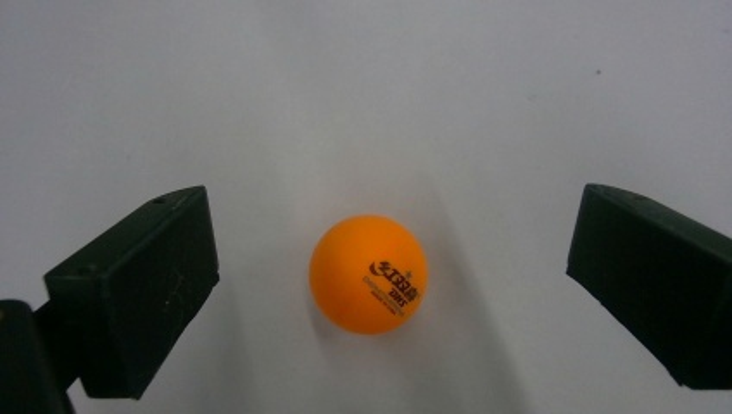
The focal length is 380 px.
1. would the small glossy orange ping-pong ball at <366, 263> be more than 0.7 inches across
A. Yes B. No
A
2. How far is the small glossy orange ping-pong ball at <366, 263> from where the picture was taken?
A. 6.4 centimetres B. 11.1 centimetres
B
